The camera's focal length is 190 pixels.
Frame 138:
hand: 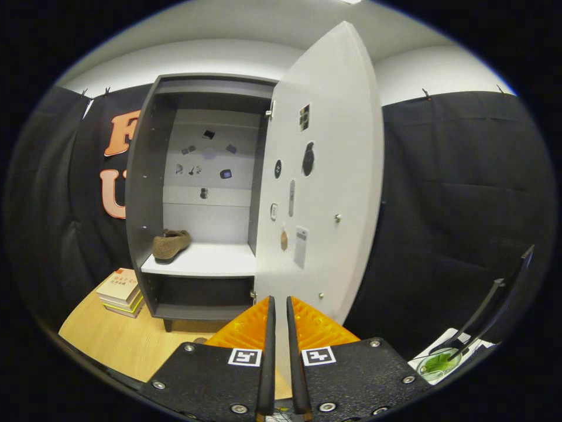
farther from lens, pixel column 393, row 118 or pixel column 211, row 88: Pixel column 393, row 118
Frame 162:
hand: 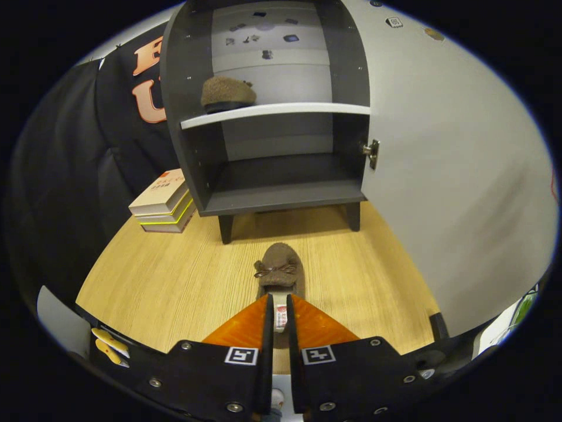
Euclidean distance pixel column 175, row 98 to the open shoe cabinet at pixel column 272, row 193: 277 mm
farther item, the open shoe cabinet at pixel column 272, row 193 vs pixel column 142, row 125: Pixel column 142, row 125
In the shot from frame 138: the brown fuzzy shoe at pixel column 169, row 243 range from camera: 445 mm
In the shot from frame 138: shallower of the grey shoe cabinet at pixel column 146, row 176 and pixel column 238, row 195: The grey shoe cabinet at pixel column 146, row 176
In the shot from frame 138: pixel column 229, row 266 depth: 487 mm
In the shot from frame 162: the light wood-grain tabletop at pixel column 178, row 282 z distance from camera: 323 mm
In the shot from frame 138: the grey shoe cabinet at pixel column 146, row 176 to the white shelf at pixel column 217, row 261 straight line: 348 mm
